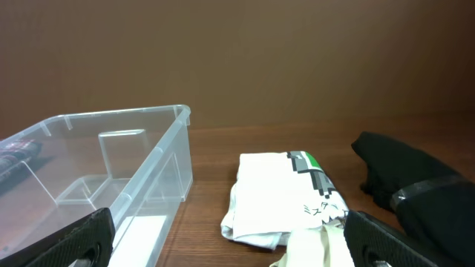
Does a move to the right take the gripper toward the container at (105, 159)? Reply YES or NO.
NO
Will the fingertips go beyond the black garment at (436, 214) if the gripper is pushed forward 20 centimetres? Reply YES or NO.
YES
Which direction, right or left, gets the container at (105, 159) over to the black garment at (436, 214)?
right
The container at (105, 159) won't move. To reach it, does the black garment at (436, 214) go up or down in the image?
up
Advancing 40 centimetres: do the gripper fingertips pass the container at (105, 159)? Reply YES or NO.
YES
